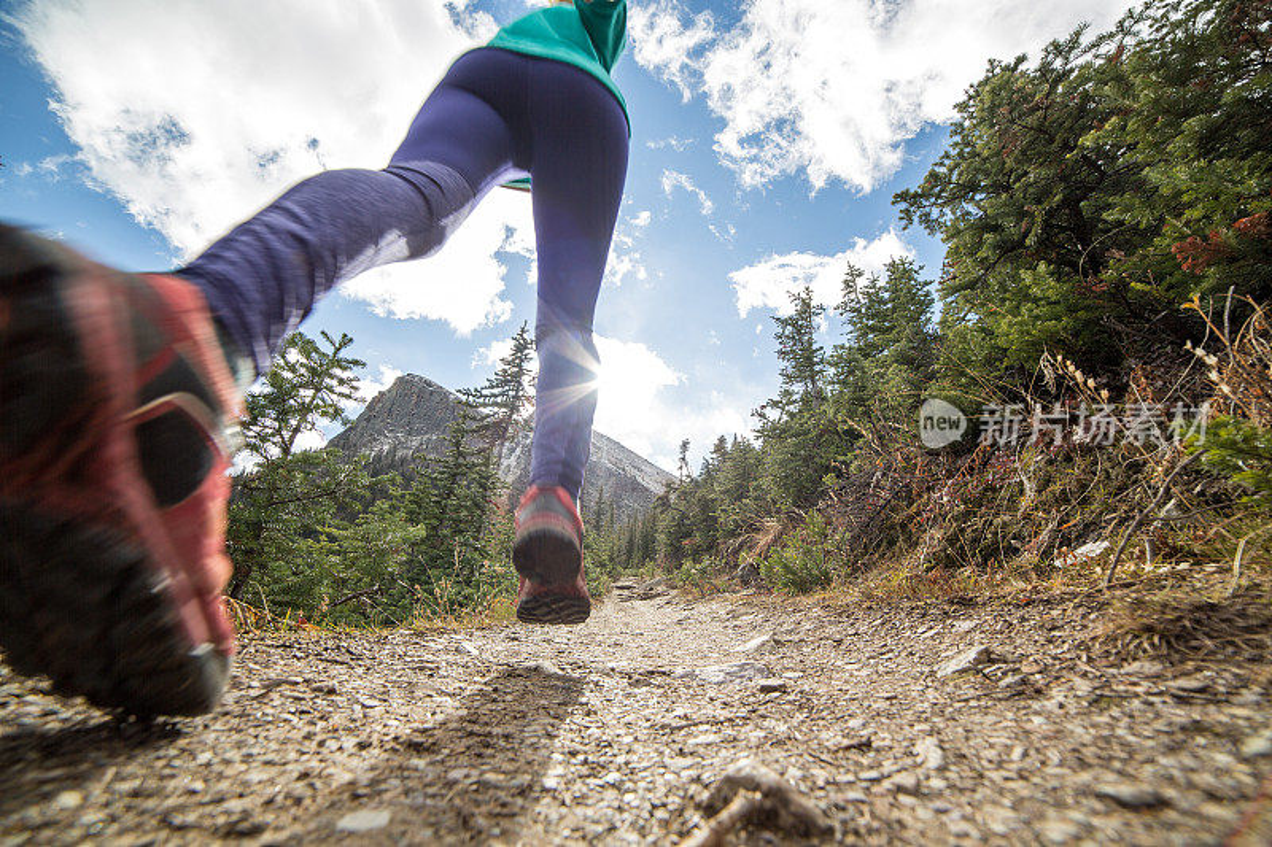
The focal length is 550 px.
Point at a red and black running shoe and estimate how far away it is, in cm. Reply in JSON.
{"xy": [550, 558], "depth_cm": 62.1}
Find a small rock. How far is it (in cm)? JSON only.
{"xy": [771, 800], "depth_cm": 33.6}
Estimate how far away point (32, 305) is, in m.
0.305
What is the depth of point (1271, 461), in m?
0.596
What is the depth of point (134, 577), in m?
0.335
